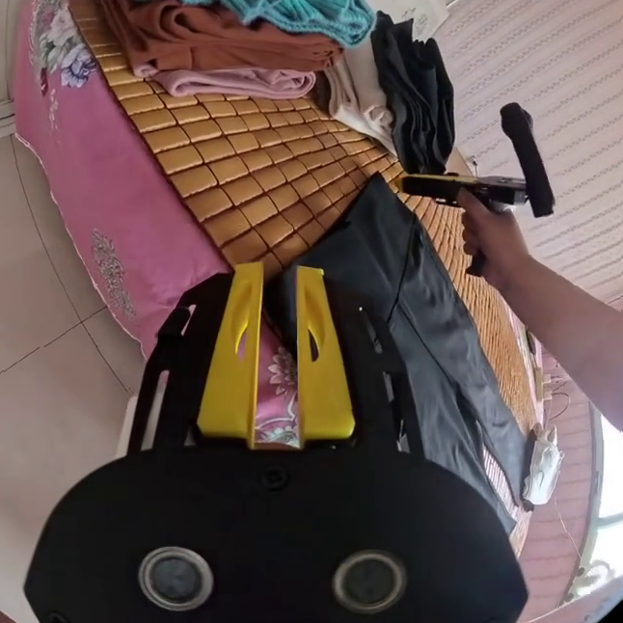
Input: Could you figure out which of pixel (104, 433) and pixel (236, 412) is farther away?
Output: The more distant is pixel (104, 433).
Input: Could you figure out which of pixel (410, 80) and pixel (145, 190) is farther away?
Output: The more distant is pixel (410, 80).
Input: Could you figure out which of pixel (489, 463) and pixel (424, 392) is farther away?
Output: The more distant is pixel (489, 463).
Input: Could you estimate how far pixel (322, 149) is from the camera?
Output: Roughly 35 cm.
